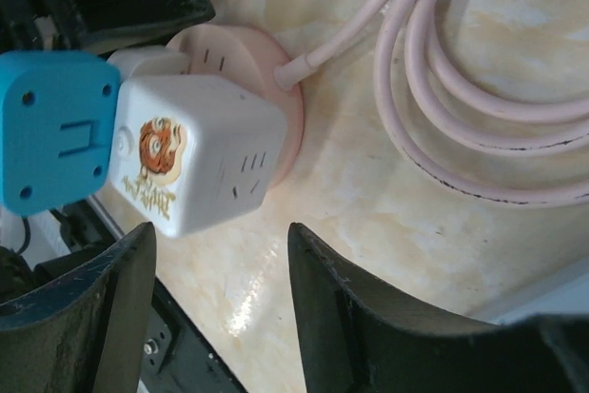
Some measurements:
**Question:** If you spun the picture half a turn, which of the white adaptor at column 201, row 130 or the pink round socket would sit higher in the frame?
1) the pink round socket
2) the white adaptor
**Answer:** 2)

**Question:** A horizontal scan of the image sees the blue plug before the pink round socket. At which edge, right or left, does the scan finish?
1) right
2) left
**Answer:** 1)

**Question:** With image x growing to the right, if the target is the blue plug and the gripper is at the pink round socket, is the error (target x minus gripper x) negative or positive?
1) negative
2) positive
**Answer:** 1)

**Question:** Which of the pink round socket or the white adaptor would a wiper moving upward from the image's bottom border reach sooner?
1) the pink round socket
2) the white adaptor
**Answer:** 2)

